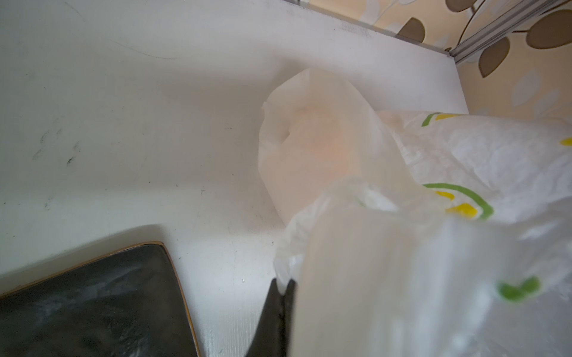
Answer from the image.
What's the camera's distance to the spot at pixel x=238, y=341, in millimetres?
roughly 226 mm
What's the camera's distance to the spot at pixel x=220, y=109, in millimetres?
roughly 269 mm
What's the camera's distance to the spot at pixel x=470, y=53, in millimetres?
roughly 563 mm
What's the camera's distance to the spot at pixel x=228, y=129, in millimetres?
roughly 268 mm
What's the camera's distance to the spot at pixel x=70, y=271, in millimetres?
roughly 169 mm
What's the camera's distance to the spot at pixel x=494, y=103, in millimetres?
roughly 532 mm
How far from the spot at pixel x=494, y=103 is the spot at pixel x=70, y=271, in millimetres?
roughly 867 mm
